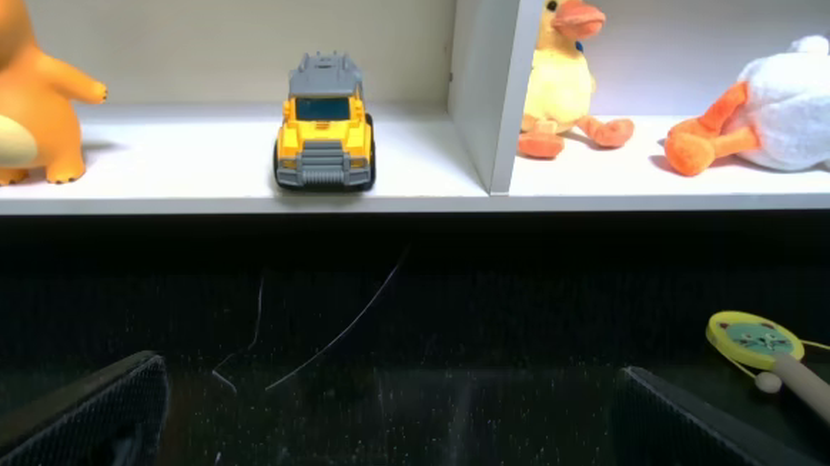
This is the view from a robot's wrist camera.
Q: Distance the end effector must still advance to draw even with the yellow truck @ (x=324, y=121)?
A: 21.3 centimetres
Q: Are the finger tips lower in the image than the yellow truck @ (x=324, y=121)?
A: yes
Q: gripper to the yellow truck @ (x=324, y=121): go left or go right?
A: left
